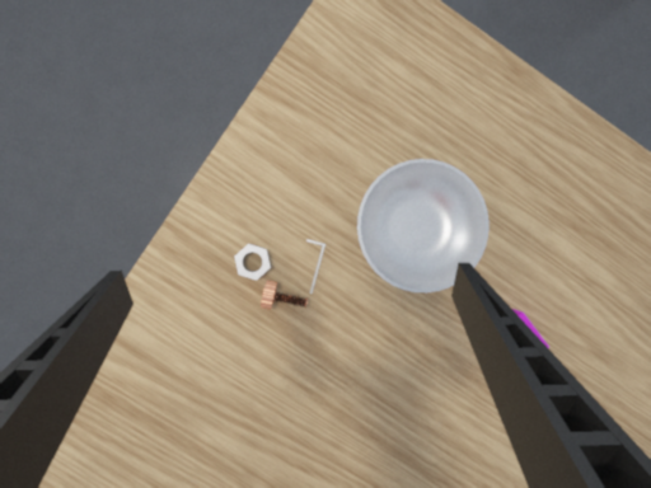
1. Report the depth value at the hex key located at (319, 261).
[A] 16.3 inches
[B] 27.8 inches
A
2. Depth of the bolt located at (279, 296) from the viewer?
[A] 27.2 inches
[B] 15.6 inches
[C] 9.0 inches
B
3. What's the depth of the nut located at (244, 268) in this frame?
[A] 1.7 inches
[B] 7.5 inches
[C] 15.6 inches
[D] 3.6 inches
C
